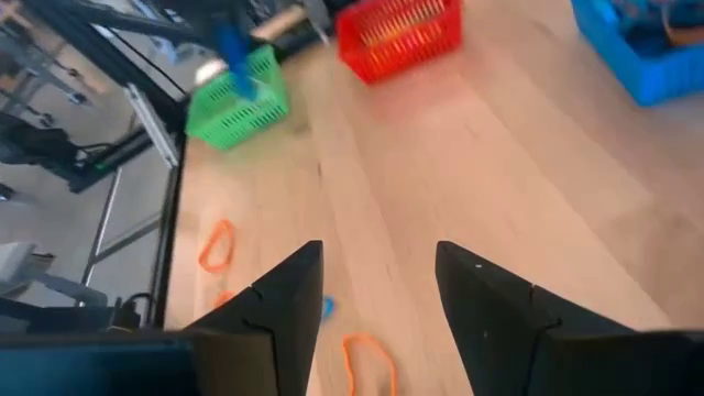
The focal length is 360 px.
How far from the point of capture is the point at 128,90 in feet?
1.933

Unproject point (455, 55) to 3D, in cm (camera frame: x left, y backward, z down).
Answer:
(-12.5, -42.2, -16.6)

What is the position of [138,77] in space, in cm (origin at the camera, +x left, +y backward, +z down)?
(35.4, -58.9, -19.6)

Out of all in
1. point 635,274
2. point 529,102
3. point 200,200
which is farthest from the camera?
point 200,200

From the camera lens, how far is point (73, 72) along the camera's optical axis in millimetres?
4196

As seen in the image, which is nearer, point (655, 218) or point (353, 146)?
point (655, 218)

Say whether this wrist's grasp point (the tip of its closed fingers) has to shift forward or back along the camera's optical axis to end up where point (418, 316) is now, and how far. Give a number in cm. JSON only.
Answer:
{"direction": "forward", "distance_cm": 16.8}

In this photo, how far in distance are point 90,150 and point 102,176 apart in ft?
0.199

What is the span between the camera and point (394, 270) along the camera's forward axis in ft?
1.011

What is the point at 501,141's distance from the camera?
32.9 cm

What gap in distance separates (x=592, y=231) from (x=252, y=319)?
0.270 meters

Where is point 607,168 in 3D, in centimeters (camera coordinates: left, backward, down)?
(-19.8, -27.2, -2.0)

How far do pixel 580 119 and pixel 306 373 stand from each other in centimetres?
32.2

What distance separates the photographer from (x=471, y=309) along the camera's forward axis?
82 millimetres

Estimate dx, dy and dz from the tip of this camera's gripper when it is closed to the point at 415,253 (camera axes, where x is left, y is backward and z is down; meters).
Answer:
(-0.045, -0.199, 0.032)

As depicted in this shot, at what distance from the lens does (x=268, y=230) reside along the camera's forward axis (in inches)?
16.02

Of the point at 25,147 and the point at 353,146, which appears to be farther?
the point at 25,147

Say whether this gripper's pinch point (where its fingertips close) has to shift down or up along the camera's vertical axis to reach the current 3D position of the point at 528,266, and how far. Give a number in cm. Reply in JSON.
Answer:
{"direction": "down", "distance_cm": 3.4}

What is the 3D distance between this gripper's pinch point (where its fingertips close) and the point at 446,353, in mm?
182

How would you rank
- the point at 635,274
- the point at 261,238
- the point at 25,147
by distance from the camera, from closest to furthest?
1. the point at 635,274
2. the point at 261,238
3. the point at 25,147

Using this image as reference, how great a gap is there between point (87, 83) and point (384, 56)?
199.70 inches

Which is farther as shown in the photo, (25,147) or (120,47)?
(25,147)

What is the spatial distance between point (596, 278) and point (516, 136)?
0.141 meters

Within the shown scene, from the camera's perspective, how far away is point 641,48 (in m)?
0.304

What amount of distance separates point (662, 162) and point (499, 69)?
17.7 centimetres

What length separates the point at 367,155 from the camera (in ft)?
1.310

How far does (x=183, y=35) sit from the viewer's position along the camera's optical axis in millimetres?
559
